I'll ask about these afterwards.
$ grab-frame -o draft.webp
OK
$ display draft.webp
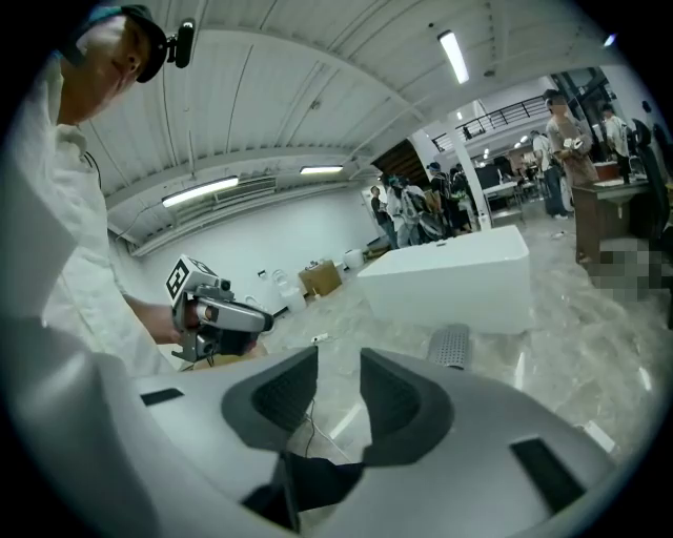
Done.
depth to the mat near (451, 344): 0.9m
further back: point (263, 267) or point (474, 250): point (263, 267)
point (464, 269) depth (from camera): 0.8m
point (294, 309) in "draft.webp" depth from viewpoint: 3.1m
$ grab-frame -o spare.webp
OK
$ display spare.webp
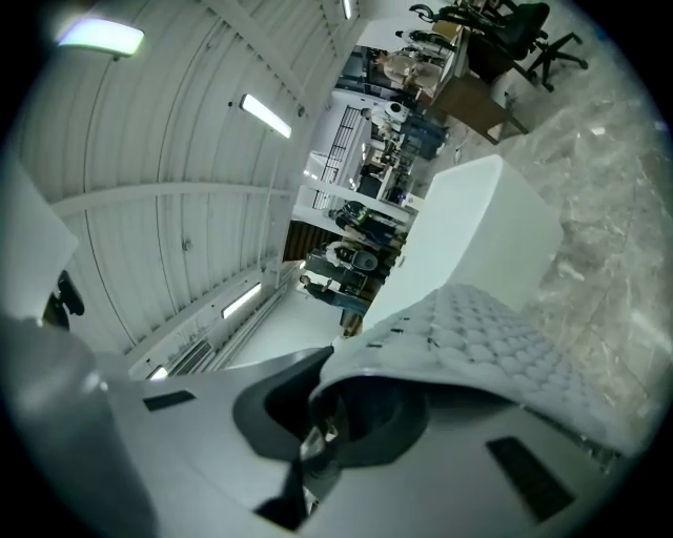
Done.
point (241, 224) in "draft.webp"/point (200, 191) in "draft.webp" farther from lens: point (241, 224) in "draft.webp"
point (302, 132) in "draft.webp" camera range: 2.1m
